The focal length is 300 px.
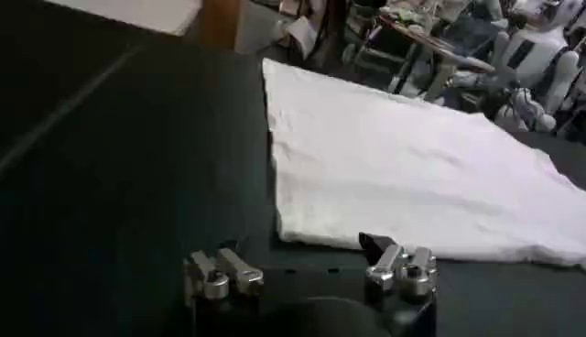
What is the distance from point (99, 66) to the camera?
441 mm

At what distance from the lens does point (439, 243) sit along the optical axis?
0.32 metres

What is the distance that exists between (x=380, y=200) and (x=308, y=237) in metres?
0.12

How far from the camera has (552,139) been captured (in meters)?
0.77

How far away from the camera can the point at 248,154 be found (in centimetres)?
36.4

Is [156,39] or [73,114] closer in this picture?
[73,114]

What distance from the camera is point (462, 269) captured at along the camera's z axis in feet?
0.98

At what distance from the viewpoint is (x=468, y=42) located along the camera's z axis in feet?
6.11

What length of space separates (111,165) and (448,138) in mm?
537

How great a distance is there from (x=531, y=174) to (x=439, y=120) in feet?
0.61

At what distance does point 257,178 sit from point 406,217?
0.17m

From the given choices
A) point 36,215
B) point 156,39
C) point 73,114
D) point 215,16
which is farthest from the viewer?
point 215,16

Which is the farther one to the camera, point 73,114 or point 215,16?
point 215,16

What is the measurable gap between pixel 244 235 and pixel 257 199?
0.170 ft

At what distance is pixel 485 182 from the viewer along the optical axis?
453 mm

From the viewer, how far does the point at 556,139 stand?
2.562 ft

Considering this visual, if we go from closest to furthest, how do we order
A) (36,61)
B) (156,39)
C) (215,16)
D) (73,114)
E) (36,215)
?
(36,215)
(73,114)
(36,61)
(156,39)
(215,16)

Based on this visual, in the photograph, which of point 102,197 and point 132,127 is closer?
point 102,197

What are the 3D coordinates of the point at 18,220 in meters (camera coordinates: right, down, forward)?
(-0.197, 0.037, 0.217)

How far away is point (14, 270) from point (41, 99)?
0.23 meters

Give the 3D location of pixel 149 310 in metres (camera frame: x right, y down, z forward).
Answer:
(-0.090, 0.091, 0.192)

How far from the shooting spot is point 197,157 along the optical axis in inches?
13.17

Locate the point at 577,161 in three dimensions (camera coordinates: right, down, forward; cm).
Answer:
(64.7, -1.6, 67.9)
